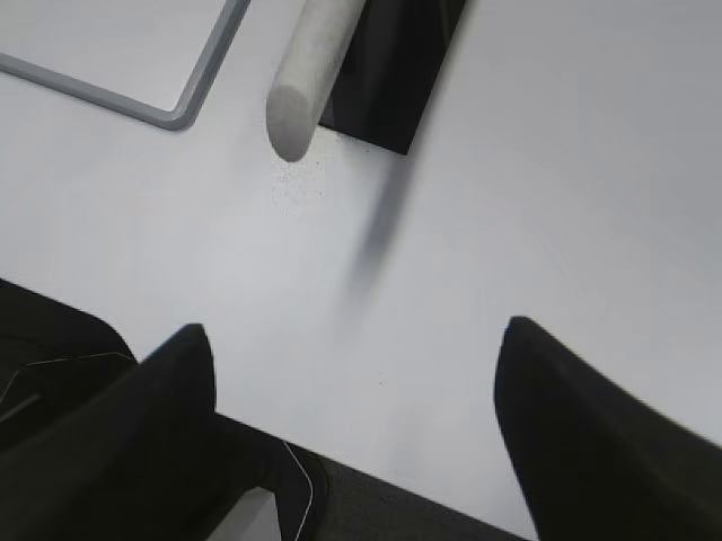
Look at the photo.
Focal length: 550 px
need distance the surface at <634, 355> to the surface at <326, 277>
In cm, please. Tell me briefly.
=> Roughly 18.2 cm in a straight line.
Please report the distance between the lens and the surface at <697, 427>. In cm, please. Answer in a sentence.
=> I'd say 31.1 cm.
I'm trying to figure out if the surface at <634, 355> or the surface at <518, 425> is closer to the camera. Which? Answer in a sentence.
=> Pretty sure it's the surface at <518, 425>.
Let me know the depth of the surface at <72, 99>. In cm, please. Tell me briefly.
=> 35.1 cm, roughly.
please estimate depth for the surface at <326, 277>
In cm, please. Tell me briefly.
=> 32.8 cm or so.
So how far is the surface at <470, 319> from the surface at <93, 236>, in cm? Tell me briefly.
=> About 23.0 cm.
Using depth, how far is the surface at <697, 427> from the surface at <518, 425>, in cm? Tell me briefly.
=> About 26.7 cm.
